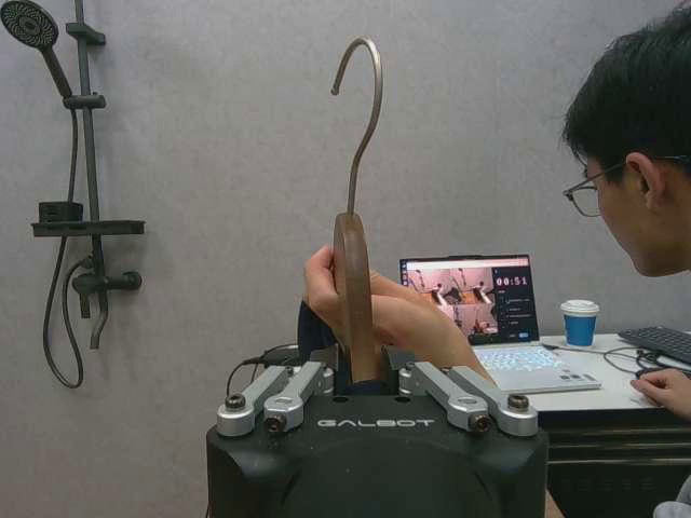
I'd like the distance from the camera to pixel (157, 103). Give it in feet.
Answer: 4.1
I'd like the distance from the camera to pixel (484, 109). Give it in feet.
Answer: 4.0
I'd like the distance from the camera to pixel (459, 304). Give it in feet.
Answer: 3.5
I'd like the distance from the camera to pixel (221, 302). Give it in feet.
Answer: 4.2
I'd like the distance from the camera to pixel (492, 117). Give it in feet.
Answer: 4.0
